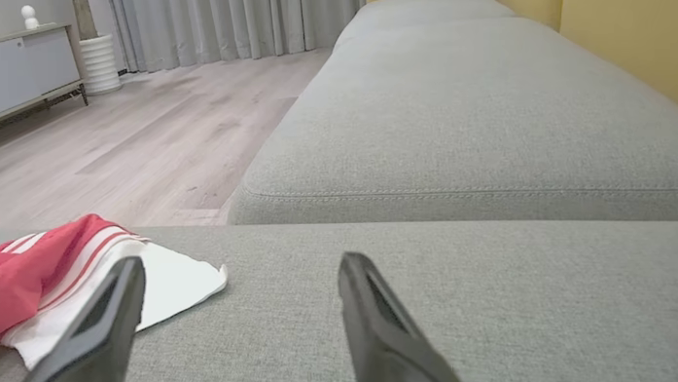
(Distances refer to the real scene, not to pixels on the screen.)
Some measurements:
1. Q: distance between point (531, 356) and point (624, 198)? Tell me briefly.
Straight line: 32.9 centimetres.
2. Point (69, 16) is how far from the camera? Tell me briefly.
Around 308.0 centimetres.
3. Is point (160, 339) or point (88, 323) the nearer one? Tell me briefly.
The nearer one is point (88, 323).
